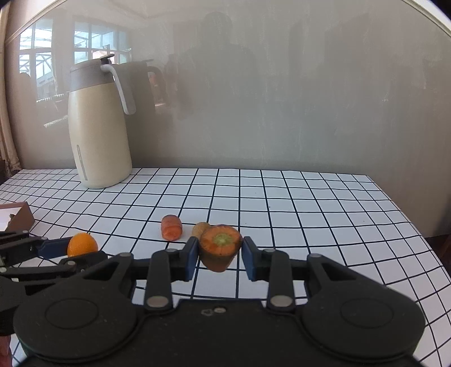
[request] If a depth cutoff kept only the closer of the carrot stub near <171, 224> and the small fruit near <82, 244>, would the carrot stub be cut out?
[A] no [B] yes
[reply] [B] yes
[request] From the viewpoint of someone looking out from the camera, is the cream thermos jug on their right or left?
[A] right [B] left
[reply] [B] left
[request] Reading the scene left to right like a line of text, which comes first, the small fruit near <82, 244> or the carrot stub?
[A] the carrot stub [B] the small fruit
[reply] [B] the small fruit
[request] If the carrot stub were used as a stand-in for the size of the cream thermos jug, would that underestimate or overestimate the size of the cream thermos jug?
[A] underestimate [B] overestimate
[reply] [A] underestimate
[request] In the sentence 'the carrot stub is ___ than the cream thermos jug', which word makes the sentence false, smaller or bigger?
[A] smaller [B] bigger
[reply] [B] bigger
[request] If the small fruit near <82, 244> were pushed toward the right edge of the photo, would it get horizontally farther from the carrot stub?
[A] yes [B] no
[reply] [B] no
